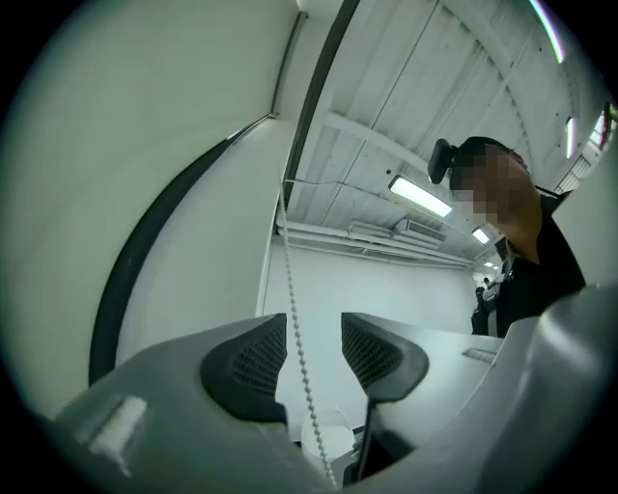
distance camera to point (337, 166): 1.45 m
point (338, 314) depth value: 1.76 m
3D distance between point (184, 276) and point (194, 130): 0.33 m
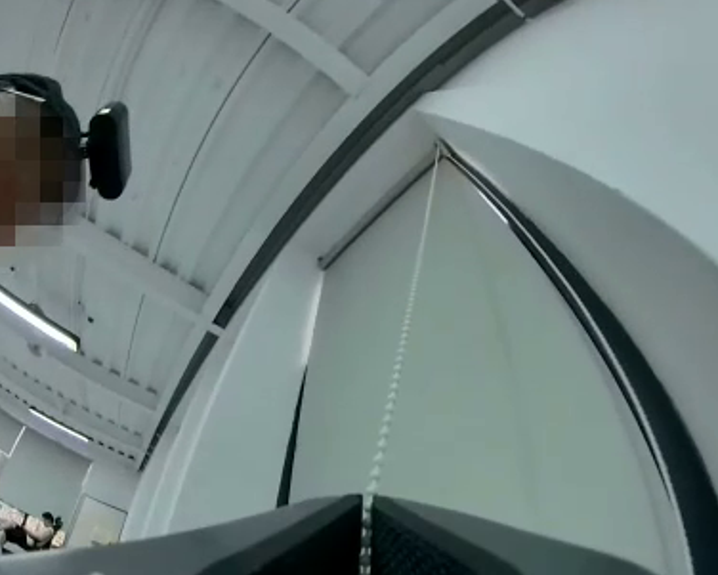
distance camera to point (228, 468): 0.54 m
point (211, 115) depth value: 1.29 m
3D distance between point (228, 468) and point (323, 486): 0.24 m
